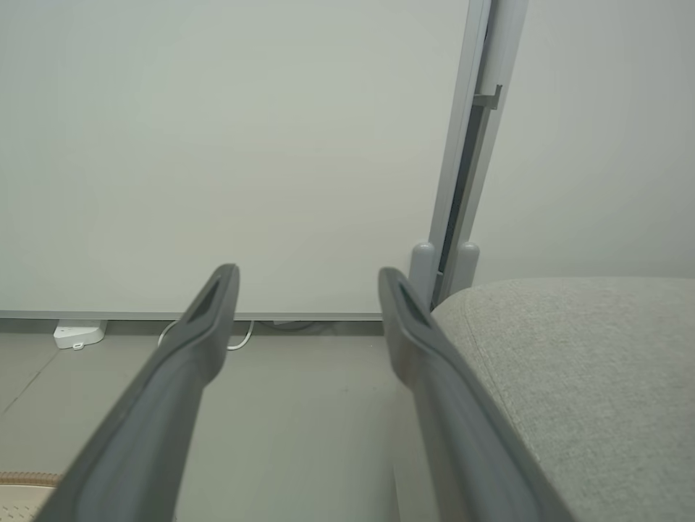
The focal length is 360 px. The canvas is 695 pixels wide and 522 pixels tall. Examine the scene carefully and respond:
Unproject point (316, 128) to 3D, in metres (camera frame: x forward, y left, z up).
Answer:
(0.538, 0.049, 0.202)

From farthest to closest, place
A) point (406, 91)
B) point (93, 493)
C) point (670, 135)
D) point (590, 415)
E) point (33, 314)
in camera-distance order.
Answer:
point (33, 314) → point (670, 135) → point (406, 91) → point (590, 415) → point (93, 493)

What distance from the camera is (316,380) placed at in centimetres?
67.6

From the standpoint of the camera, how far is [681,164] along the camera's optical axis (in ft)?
2.007

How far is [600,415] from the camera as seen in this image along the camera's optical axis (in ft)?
0.742

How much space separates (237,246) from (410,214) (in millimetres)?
312

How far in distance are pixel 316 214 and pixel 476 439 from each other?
567 millimetres

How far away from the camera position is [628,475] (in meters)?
0.194

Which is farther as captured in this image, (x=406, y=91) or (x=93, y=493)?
(x=406, y=91)

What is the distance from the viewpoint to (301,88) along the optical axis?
0.509 m

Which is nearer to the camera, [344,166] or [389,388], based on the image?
[344,166]

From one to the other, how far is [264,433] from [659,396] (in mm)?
518

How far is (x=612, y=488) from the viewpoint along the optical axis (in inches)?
7.50

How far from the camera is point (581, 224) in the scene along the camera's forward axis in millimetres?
658

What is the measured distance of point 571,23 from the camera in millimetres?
494

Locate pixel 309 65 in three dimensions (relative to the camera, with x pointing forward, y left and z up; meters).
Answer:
(0.494, 0.054, 0.277)

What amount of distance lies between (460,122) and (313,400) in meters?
0.524

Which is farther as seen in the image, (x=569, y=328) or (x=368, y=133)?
(x=368, y=133)

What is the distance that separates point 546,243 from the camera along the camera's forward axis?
0.676 metres

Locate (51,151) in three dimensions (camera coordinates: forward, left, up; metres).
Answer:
(0.516, 0.478, 0.177)

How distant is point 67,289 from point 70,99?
0.372 m

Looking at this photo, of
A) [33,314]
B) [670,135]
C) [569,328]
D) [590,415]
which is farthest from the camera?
[33,314]

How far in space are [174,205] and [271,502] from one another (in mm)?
484
